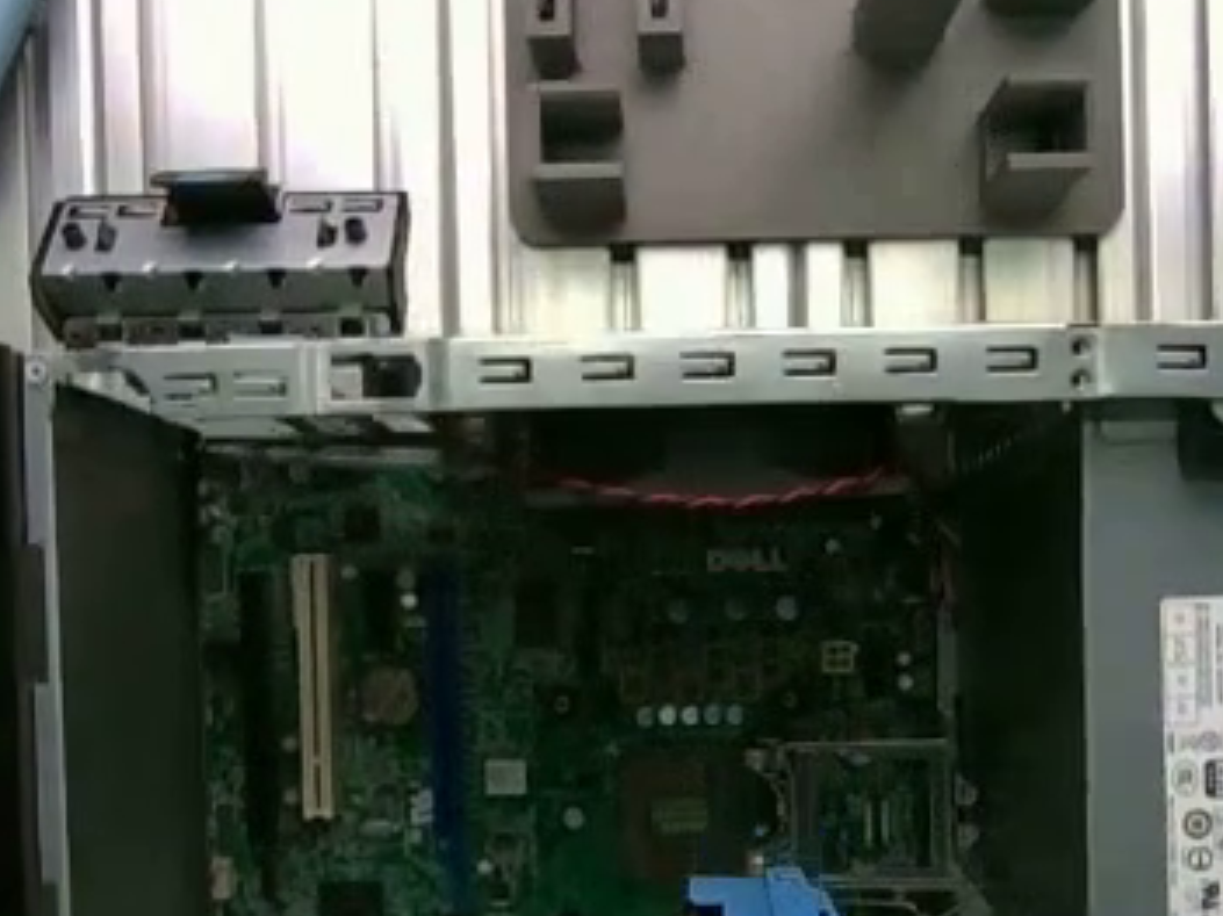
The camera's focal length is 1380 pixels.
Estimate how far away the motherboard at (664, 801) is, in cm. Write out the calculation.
Real size ≈ 24.9 cm
Endpoints: (210, 814), (966, 794)
Size in the image = sqrt((966 - 210)^2 + (814 - 794)^2) = 756 px
Depth = focal length * real size / size in the image = 1380 * 24.9 / 756 = 45.5 cm
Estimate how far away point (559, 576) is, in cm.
45.6
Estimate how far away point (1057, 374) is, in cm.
30.0
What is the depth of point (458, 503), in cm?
45.4
